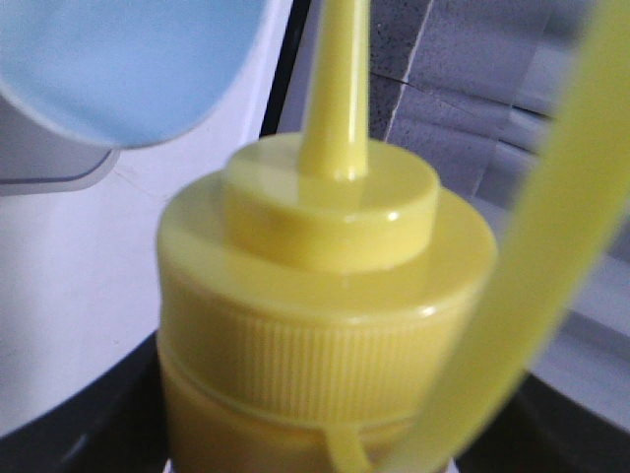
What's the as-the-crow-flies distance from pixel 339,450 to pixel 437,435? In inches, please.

0.6 inches

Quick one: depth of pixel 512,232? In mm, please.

82 millimetres

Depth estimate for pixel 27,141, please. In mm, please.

170 millimetres

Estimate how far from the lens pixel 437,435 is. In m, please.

0.070 metres

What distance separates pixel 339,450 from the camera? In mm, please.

69 millimetres

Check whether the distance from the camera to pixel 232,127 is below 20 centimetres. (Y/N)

N

